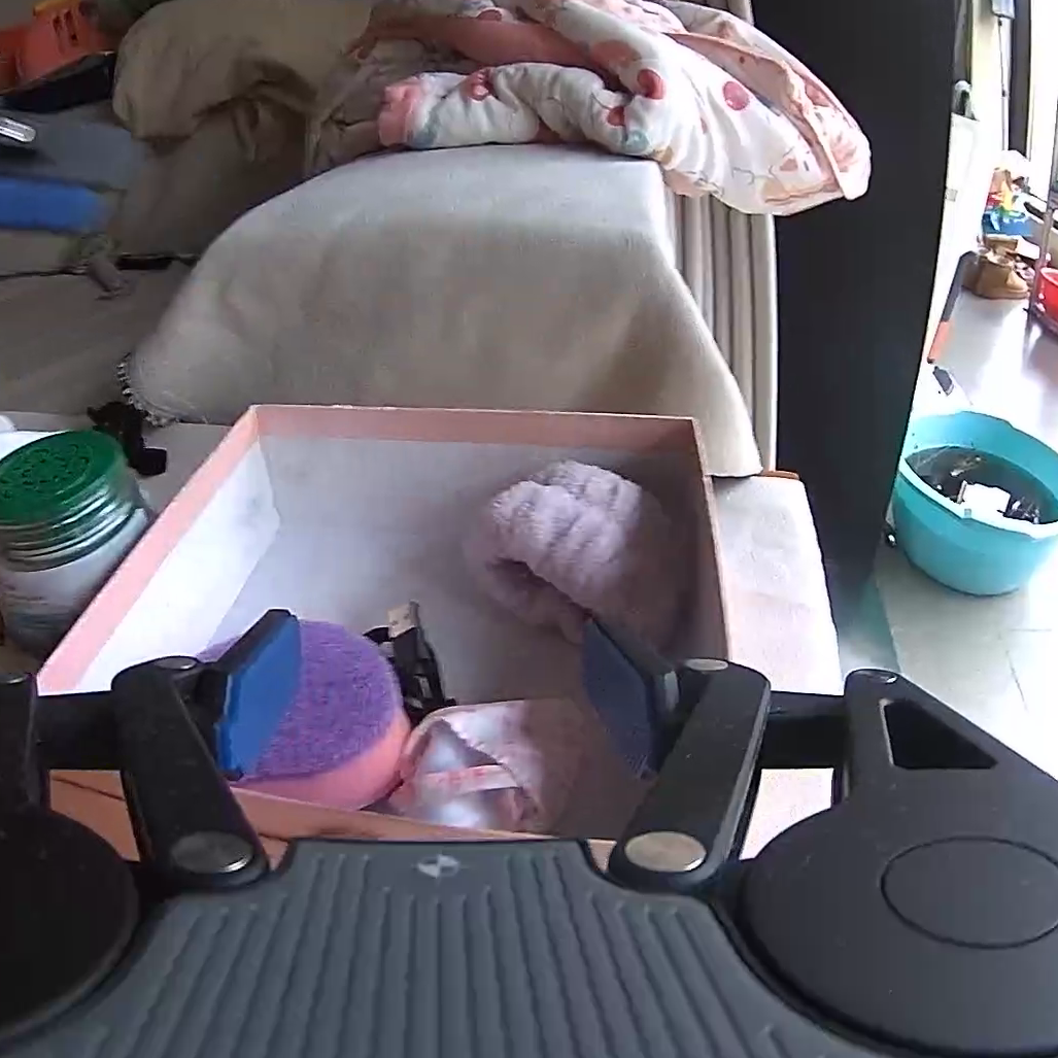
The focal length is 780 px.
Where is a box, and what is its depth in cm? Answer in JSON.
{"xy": [338, 514], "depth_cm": 36.2}
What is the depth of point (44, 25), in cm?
108.9
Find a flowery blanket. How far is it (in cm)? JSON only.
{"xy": [476, 54], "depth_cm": 54.0}
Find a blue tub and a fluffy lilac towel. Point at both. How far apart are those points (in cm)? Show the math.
Blue tub: pixel (974, 551), depth ~ 91.0 cm
Fluffy lilac towel: pixel (573, 542), depth ~ 27.7 cm
Offset in the image plane ~ 73.9 cm
Depth offset = 91.0 - 27.7 = 63.3 cm
Distance = sqrt(offset in the image plane**2 + depth offset**2) = sqrt(73.9**2 + 63.3**2) = 97.3 cm
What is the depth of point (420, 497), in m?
0.35
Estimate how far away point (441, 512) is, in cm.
35.3
